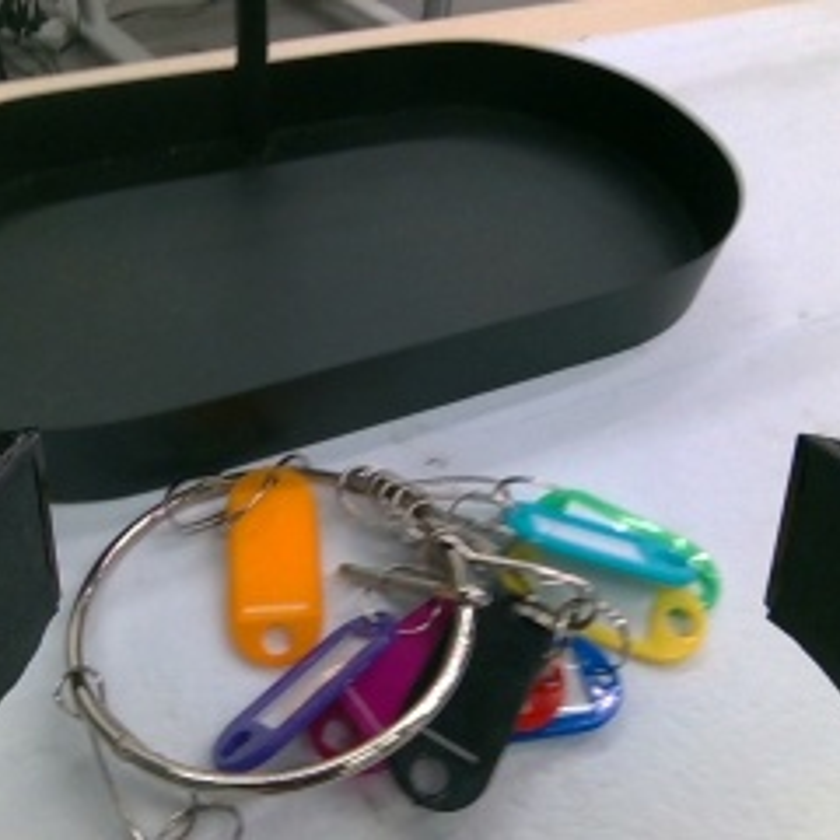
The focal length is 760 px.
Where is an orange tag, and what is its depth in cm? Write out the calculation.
Pixel: (271, 498)
Opposite edges: (274, 470), (274, 663)
Span in the image = 663 − 470 = 193 px
Real span ≈ 4.7 cm
Distance = focal length × real span / span in the image = 760 × 4.7 / 193 = 18.5 cm
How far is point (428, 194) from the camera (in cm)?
28.9
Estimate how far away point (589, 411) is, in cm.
22.6
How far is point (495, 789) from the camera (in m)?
0.158
